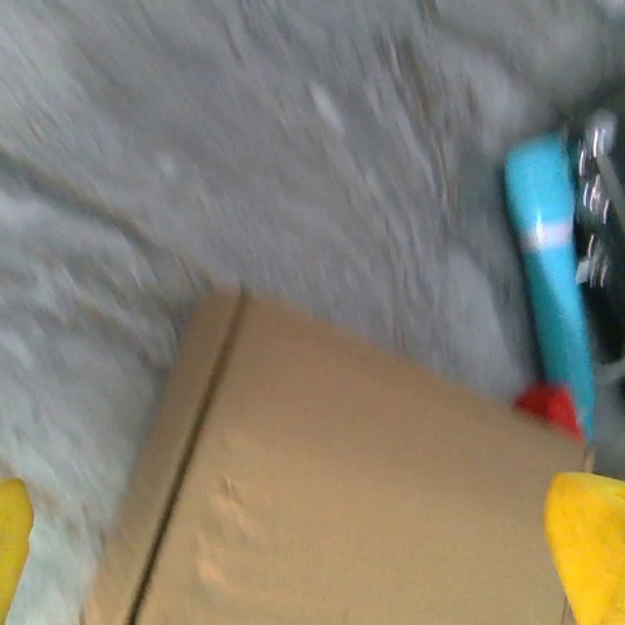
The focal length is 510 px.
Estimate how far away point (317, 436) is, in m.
0.233
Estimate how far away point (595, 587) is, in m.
0.080
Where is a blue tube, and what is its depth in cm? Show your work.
Pixel: (538, 172)
Edge pixels: (533, 141), (566, 386)
Span in pixels = sqrt((566 - 533)^2 + (386 - 141)^2) = 247 px
Physical span ≈ 18.2 cm
Depth = focal length * physical span / span in pixels = 510 * 18.2 / 247 = 37.6 cm
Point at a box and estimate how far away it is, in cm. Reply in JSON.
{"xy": [320, 482], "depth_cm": 23.2}
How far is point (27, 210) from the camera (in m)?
0.235
